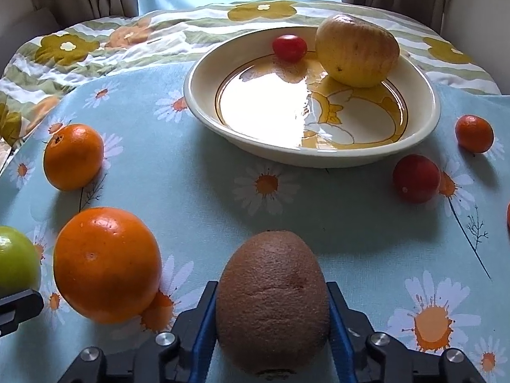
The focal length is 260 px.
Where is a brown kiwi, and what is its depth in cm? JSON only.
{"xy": [272, 296], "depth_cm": 9.2}
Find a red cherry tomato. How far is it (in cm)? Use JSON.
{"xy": [289, 48], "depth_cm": 21.0}
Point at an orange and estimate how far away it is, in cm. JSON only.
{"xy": [107, 256], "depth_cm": 9.7}
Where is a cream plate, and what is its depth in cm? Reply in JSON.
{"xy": [286, 113], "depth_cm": 18.6}
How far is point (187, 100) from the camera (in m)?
0.158
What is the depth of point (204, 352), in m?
0.082
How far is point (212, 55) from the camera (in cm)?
19.6
